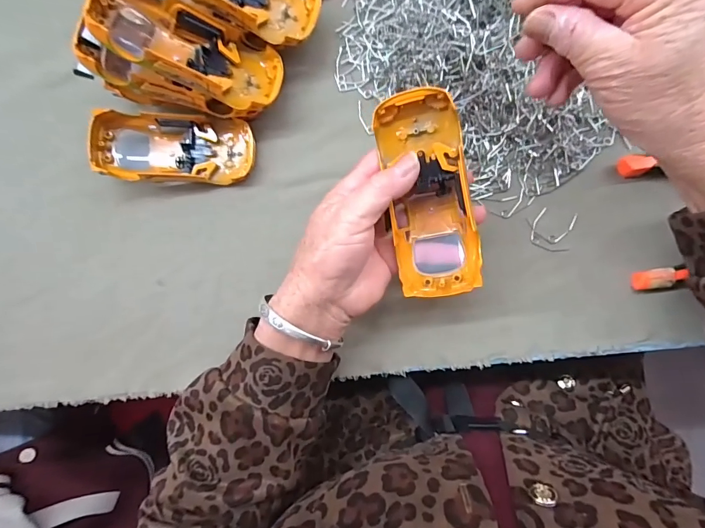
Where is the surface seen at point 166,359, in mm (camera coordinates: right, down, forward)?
(-170, 88, 368)

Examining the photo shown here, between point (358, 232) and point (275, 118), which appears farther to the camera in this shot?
point (275, 118)

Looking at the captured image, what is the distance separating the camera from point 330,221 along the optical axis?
238mm

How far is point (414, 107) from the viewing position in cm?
25.8

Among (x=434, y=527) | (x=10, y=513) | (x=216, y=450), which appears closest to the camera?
(x=434, y=527)

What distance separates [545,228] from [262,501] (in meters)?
0.29

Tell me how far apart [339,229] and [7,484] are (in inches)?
23.23

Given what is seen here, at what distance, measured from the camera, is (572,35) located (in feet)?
0.70

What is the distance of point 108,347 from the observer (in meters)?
0.37

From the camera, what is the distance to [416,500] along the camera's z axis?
215 millimetres

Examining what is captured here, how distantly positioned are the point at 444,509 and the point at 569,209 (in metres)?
0.23

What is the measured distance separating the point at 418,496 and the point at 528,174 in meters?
0.24

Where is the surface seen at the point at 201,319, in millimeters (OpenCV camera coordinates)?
(-137, 50, 366)

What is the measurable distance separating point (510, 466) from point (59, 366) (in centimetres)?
39.2

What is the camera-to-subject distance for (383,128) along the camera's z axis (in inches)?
10.43

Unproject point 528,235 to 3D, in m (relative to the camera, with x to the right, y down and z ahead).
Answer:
(0.135, -0.022, 0.310)

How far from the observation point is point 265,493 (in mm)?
268

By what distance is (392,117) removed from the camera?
261 mm

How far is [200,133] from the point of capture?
0.34m

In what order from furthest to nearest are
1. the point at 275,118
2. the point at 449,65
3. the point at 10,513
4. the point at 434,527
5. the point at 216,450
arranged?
the point at 10,513
the point at 275,118
the point at 449,65
the point at 216,450
the point at 434,527

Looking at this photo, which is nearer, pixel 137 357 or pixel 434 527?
pixel 434 527

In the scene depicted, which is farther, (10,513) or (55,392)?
(10,513)

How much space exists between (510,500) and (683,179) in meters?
0.20
